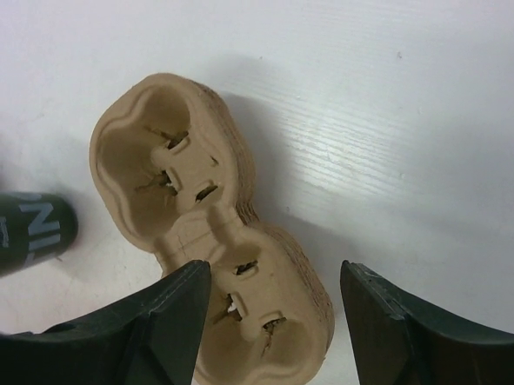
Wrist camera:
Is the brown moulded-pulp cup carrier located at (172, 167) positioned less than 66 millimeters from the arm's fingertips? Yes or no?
no

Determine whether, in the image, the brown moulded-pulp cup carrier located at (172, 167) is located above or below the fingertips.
above

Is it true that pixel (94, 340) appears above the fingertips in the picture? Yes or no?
no

